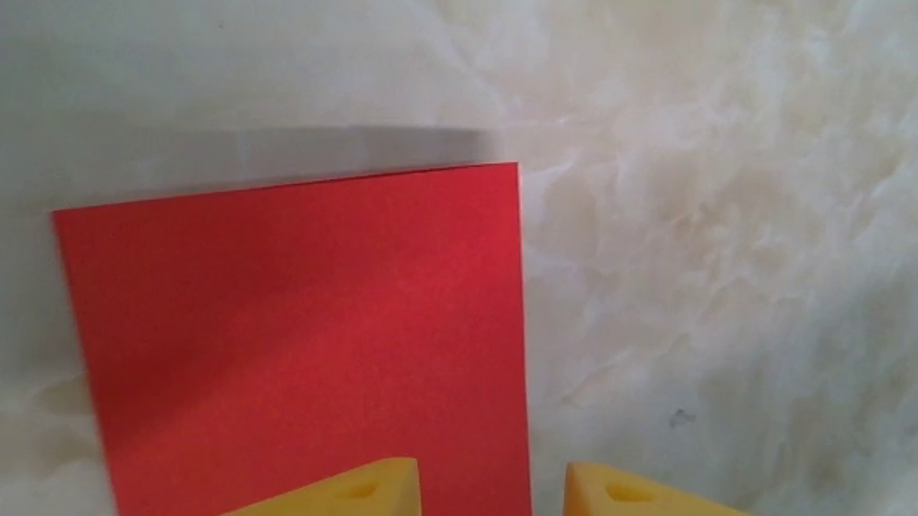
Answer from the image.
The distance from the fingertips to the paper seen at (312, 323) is six centimetres.
